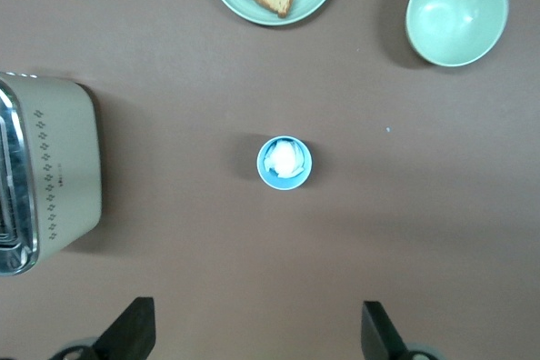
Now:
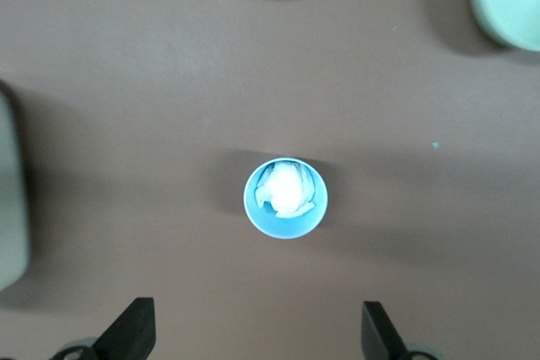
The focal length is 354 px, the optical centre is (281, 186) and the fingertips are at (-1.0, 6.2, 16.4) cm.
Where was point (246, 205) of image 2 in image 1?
[259, 169]
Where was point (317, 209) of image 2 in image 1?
[305, 172]
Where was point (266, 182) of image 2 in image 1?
[271, 154]
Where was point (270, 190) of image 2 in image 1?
[274, 160]
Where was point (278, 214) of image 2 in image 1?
[279, 175]
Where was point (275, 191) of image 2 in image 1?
[277, 160]
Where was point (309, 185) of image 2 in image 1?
[300, 156]
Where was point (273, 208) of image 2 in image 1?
[275, 172]
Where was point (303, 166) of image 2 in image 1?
[296, 143]
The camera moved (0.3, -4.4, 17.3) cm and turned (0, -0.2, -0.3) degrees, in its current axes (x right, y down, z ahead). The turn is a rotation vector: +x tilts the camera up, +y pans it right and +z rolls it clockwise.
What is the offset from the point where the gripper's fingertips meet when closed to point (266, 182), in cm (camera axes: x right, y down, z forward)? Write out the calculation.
In image 1: (271, 154)
Lens distortion: small
Without the rotation = (271, 154) rotated by (0, 0.2, 0.3) degrees = (272, 154)
Parallax in y = 154 − 182 = -28 px
Pixels from centre = 154 − 186 = -32 px
Depth = (focal length × move down − pixels from centre × move ahead) / parallax = (354 × (-4.4) − (-32) × 17.3) / (-28) = (-1557.6 − (-553.6)) / (-28) = -1004 / (-28) = 35.9 cm
Right of the camera = (x − centre x) × depth / focal length = (266 − 281) × 35.9 / 354 = -1.5 cm
Down from the camera = (y − centre y) × depth / focal length = (182 − 186) × 35.9 / 354 = -0.4 cm
From the fingertips = (right, down, depth) − fingertips = (-1.5, -0.4, 35.9) − (-1.0, 6.2, 16.4) = (-0.5, -6.6, 19.5) cm
Between the fingers? no
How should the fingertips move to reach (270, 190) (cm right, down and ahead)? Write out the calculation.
In image 1: (274, 160)
Lens distortion: small
Without the rotation = (274, 160) rotated by (0, 0.2, 0.3) degrees = (275, 160)
Parallax in y = 160 − 190 = -30 px
Pixels from centre = 160 − 186 = -26 px
Depth = (focal length × move down − pixels from centre × move ahead) / parallax = (354 × (-4.4) − (-26) × 17.3) / (-30) = (-1557.6 − (-449.8)) / (-30) = -1107.8 / (-30) = 36.9 cm
Right of the camera = (x − centre x) × depth / focal length = (270 − 281) × 36.9 / 354 = -1.1 cm
Down from the camera = (y − centre y) × depth / focal length = (190 − 186) × 36.9 / 354 = 0.4 cm
From the fingertips = (right, down, depth) − fingertips = (-1.1, 0.4, 36.9) − (-1.0, 6.2, 16.4) = (-0.1, -5.8, 20.5) cm
Between the fingers? no
